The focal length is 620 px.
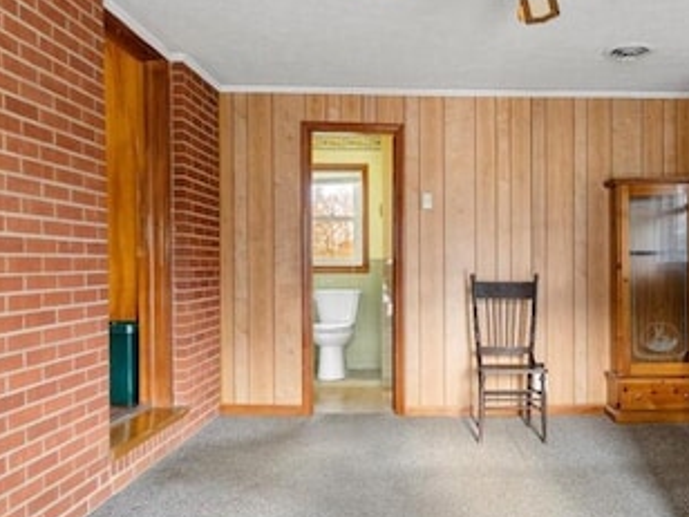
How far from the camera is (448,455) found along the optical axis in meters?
3.22

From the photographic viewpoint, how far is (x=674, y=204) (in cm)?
364

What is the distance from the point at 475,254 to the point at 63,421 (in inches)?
102

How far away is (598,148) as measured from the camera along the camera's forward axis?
4011 mm

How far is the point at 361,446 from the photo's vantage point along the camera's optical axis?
3.45 m

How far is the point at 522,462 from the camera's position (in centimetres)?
305

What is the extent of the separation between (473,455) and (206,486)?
132 cm

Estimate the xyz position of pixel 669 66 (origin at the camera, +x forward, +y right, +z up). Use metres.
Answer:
(3.41, 1.94, 1.14)

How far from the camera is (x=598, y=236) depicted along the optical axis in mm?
3999

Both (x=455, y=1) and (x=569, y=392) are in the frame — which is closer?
(x=455, y=1)

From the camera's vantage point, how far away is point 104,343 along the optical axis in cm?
278

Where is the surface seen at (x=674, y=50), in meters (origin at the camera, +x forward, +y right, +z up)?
(3.16, 1.82, 1.15)

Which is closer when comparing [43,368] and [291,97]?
[43,368]

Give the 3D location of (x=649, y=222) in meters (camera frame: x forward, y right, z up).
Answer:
(3.67, 1.95, 0.23)

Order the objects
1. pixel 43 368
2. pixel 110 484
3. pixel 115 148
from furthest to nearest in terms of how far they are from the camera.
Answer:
1. pixel 115 148
2. pixel 110 484
3. pixel 43 368

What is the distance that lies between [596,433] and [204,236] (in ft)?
8.80

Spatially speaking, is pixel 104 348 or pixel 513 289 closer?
pixel 104 348

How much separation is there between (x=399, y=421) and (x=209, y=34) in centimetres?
249

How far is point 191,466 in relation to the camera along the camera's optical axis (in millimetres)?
3214

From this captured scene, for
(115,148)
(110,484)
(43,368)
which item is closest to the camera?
(43,368)

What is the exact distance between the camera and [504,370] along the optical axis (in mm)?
3509

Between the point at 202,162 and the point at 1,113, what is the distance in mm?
1810

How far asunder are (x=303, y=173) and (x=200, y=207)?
2.29ft
